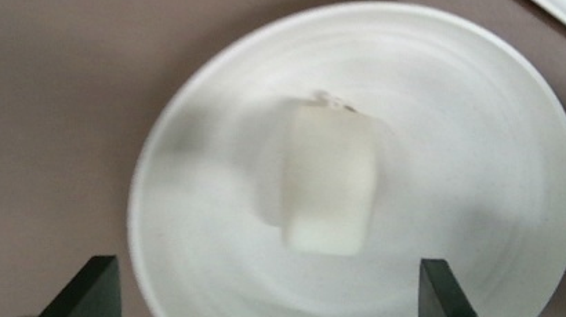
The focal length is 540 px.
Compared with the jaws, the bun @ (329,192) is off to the right.
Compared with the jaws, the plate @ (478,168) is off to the right.
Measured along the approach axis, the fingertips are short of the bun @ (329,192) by 7 centimetres.
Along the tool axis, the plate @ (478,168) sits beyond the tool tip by 9 centimetres.
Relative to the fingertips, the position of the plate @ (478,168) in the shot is higher.
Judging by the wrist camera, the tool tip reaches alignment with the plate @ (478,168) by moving up.
